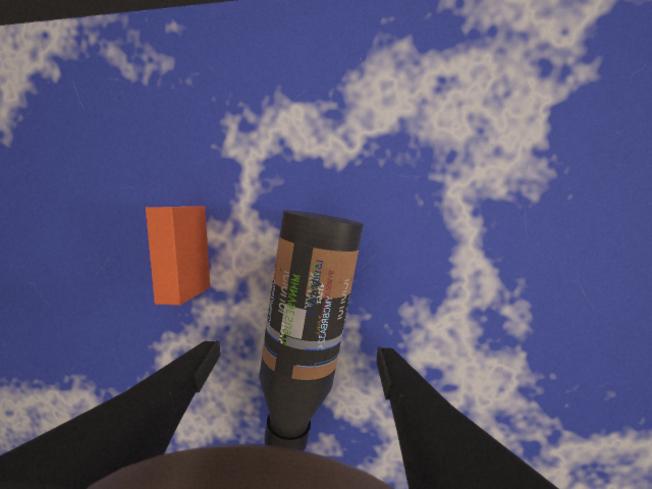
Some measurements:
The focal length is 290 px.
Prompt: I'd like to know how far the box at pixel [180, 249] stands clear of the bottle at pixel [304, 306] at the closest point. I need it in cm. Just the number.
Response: 5.2

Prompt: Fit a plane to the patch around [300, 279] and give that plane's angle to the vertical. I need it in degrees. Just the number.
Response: 79

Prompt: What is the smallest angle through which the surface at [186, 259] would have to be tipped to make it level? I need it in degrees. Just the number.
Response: 90

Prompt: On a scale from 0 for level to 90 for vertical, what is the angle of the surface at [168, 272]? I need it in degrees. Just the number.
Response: 0

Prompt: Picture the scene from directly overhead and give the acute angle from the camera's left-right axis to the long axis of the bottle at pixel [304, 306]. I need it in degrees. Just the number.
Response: 80

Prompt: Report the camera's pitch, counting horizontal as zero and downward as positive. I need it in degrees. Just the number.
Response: 80

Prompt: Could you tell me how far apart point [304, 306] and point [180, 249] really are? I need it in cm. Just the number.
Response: 8.5

